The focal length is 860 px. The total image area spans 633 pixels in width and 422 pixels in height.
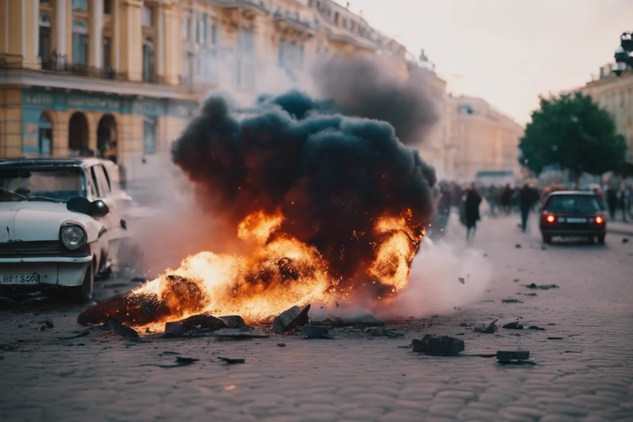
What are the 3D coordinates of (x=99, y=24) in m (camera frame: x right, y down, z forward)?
(-10.98, -9.46, 43.43)

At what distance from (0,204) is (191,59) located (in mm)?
31464

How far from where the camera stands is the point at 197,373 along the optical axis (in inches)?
260

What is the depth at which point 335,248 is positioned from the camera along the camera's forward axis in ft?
32.6

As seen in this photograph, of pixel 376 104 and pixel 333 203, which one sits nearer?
pixel 333 203

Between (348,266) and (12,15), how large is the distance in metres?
32.1

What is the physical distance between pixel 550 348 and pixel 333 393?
2.94 meters

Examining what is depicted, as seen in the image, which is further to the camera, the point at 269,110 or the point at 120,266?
the point at 120,266

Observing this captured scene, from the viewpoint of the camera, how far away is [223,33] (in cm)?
3151

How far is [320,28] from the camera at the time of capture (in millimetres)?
28589

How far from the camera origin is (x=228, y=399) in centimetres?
578

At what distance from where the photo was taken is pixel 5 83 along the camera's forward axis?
37.2 meters

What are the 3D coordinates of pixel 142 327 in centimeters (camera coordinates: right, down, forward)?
(-185, 124, 913)

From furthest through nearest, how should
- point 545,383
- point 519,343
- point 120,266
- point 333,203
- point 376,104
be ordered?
point 120,266
point 376,104
point 333,203
point 519,343
point 545,383

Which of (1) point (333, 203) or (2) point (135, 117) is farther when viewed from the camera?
(2) point (135, 117)

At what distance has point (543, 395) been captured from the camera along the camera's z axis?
19.6 feet

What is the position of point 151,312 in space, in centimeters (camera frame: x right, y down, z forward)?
(-179, 110, 927)

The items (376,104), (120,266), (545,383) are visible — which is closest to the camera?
(545,383)

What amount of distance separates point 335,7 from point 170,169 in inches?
532

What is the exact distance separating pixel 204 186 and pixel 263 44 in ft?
40.8

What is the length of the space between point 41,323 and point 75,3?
36131 mm

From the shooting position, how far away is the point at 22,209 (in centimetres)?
1114

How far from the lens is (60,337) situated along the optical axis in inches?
341
